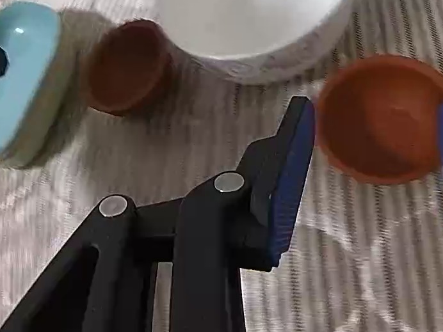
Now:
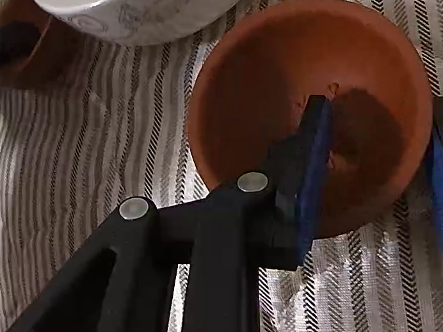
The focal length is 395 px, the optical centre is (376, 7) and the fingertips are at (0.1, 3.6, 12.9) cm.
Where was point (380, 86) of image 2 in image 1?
[432, 122]
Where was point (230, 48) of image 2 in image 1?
[330, 91]
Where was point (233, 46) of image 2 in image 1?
[332, 90]
